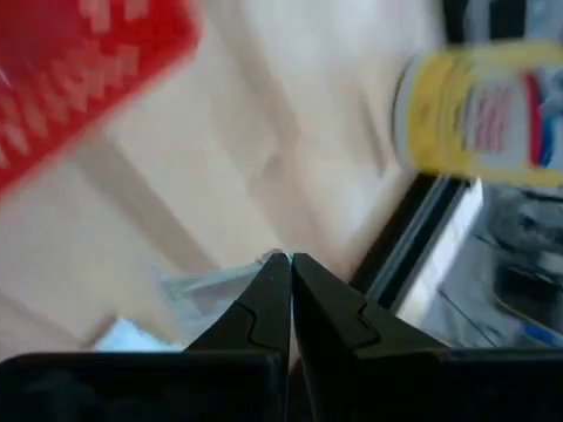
- Which is at a greater distance from the camera, pixel [284, 83] or the pale strip at pixel [199, 291]?
- Pixel [284, 83].
- Quick one: depth of pixel [372, 43] (millimetres)?
- Approximately 293 millimeters.
- Ranking pixel [141, 114] and pixel [449, 107] by distance from the camera, which comes out farther?
- Pixel [449, 107].
